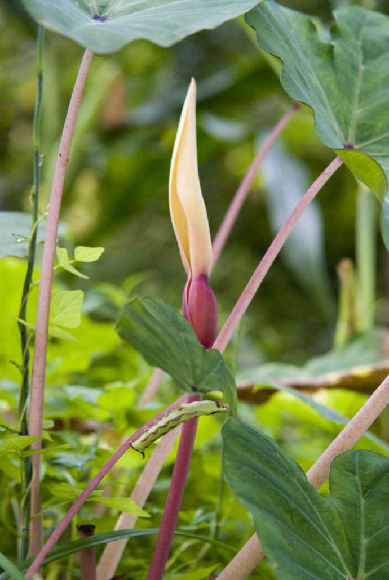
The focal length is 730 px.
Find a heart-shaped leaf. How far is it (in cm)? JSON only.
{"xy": [175, 348], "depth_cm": 48.8}
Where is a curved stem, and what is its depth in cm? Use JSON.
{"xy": [26, 289], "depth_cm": 57.4}
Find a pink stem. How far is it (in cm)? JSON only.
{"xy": [45, 299], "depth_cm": 56.2}
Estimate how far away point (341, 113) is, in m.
0.715
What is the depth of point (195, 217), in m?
0.564
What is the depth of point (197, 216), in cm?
56.4
